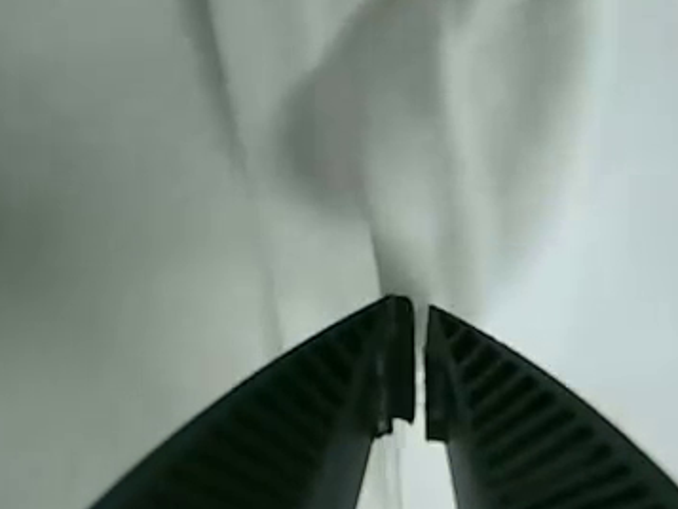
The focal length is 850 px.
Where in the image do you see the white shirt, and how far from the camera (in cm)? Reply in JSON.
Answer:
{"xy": [407, 37], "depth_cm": 12.7}

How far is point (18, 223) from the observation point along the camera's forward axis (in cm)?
14.3

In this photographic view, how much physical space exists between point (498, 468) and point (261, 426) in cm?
2.8

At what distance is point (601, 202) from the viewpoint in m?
0.136

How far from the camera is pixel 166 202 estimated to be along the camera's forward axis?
140 mm

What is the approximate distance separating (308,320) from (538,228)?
0.042 m

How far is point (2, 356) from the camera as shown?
0.497ft

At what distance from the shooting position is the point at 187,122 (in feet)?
0.444

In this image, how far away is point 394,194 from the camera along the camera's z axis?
13.6cm

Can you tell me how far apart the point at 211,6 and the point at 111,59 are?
17mm

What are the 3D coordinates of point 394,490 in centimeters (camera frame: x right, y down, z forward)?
(1.0, 4.3, 15.7)

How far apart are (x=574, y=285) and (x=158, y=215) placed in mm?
69

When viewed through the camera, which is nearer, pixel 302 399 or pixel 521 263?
pixel 302 399

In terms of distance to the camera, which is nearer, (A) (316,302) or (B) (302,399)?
(B) (302,399)

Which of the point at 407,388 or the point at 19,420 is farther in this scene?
the point at 19,420

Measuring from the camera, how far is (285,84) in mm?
132

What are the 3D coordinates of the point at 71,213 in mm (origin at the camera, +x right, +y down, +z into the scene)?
(-41, -7, 142)

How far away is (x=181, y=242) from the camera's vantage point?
14.3 cm
